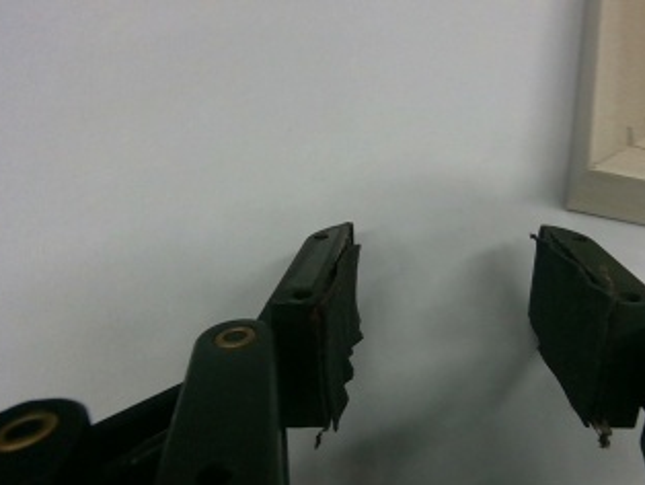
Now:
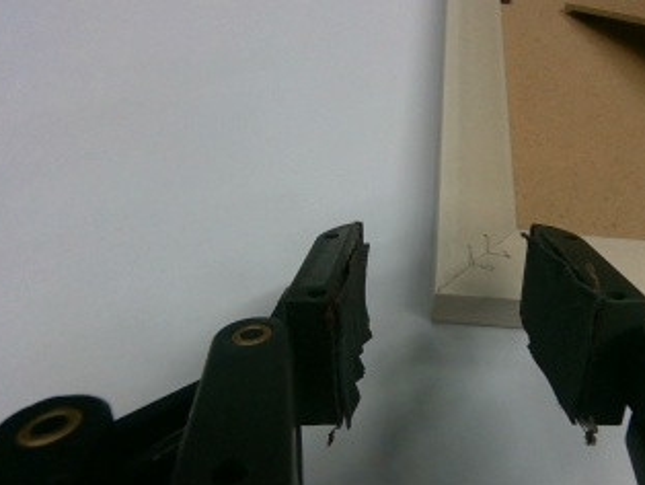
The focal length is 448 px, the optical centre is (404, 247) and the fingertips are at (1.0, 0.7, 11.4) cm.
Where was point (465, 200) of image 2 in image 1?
[625, 82]
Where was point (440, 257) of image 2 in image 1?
[596, 135]
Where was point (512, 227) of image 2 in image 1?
out of view
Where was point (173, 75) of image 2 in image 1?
out of view
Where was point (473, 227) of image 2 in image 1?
[634, 109]
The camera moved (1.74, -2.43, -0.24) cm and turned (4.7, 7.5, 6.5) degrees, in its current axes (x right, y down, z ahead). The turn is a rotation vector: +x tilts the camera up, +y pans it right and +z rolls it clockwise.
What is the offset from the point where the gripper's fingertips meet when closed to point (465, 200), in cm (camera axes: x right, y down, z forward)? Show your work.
Match in image 1: (625, 82)
Lens distortion: small
With the camera's turn undone = (625, 82) rotated by (-4.7, -7.5, -6.5) degrees = (535, 111)
Disparity in y = 111 − 200 = -89 px
Pixels from centre = 111 − 247 = -136 px
Depth = (focal length × move down − pixels from centre × move ahead) / disparity = (448 × (-2.43) − (-136) × (-0.24)) / (-89) = (-1088.64 − 32.64) / (-89) = -1121.28 / (-89) = 12.6 cm
Right of the camera = (x − centre x) × depth / focal length = (465 − 404) × 12.6 / 448 = 1.7 cm
Down from the camera = (y − centre y) × depth / focal length = (200 − 247) × 12.6 / 448 = -1.3 cm
Offset = (right, down, depth) − fingertips = (1.7, -1.3, 12.6) − (1.0, 0.7, 11.4) = (0.7, -2.0, 1.2) cm
Would closing now pinch that exact spot? no
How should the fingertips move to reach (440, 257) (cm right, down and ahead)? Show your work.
Match in image 1: (596, 135)
Lens distortion: small
With the camera's turn undone = (596, 135) rotated by (-4.7, -7.5, -6.5) degrees = (516, 161)
Disparity in y = 161 − 257 = -96 px
Pixels from centre = 161 − 247 = -86 px
Depth = (focal length × move down − pixels from centre × move ahead) / disparity = (448 × (-2.43) − (-86) × (-0.24)) / (-96) = (-1088.64 − 20.64) / (-96) = -1109.28 / (-96) = 11.6 cm
Right of the camera = (x − centre x) × depth / focal length = (440 − 404) × 11.6 / 448 = 0.9 cm
Down from the camera = (y − centre y) × depth / focal length = (257 − 247) × 11.6 / 448 = 0.3 cm
Offset = (right, down, depth) − fingertips = (0.9, 0.3, 11.6) − (1.0, 0.7, 11.4) = (-0.1, -0.4, 0.2) cm
Would closing now pinch that exact spot? yes
